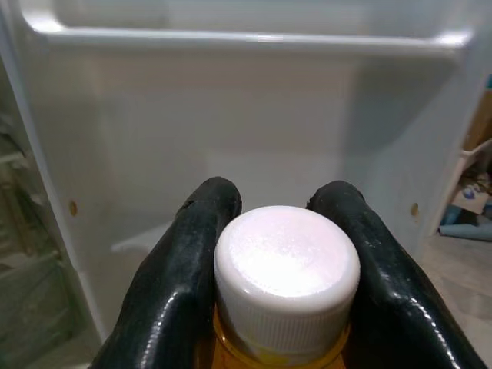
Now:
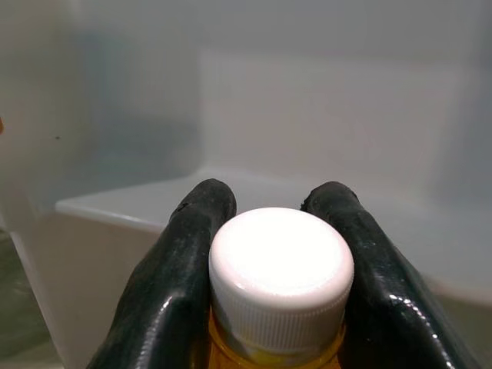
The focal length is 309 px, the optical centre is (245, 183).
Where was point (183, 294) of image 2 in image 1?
on the gripper
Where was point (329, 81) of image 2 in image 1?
[261, 168]
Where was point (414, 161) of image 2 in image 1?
hidden
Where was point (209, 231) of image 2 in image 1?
on the gripper
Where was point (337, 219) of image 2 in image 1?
on the gripper
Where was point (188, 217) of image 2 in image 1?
on the gripper
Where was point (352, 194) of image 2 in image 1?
on the gripper
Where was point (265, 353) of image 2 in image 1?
on the gripper
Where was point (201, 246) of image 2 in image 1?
on the gripper
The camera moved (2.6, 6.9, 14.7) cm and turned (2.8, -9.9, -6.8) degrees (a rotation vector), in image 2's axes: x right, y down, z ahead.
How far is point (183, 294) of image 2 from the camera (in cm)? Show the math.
Same point in image 1: it moves with the camera, so can't triangulate
Estimated depth: about 5.6 cm
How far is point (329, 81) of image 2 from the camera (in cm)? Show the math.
Same point in image 1: (261, 168)
Lens distortion: small
Corrected for the turn = (261, 168) rotated by (-2.8, 9.9, 6.8) degrees = (316, 188)
Parallax in y = 188 - 81 = 107 px
Pixels from centre = 188 - 183 = 5 px
Depth = (focal length * move down - pixels from centre * move ahead) / parallax = (309 * 6.9 - 5 * 14.7) / 107 = (2132.1 - 73.5) / 107 = 2058.6 / 107 = 19.2 cm
